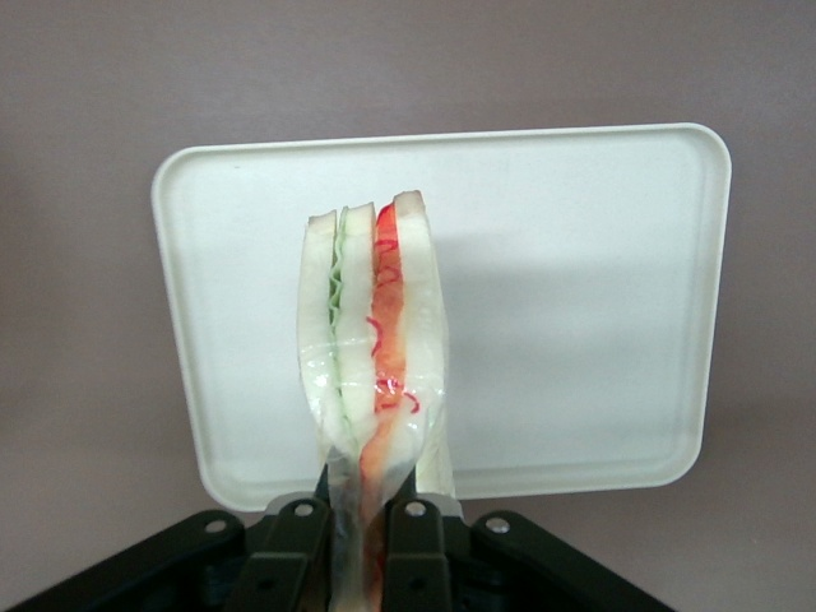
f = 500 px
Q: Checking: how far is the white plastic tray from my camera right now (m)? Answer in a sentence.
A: Relative to the camera, the white plastic tray sits at a depth of 0.345 m.
